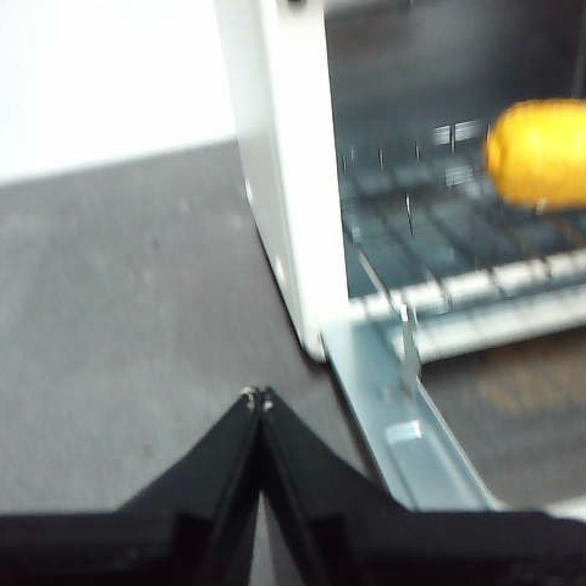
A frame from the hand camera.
In the left-right direction, how far is the corn at pixel 574,151 from the fingers (centimeters)? Reply in plain English.
The TCP must translate sideways to align with the corn at pixel 574,151, by 14.2 cm right.

Distance from the jaw tips to the corn at pixel 574,151 along the approach axis (centimeters)? Reply in plain English.
In the pointing direction, the distance still to close between the jaws and the corn at pixel 574,151 is 15.4 cm.

What up/down adjustment of the end effector, in its own frame, centers it on the corn at pixel 574,151 (centimeters)? Reply in plain English.
From the hand camera's perspective, the corn at pixel 574,151 is offset from the gripper centerline by 4.3 cm up.

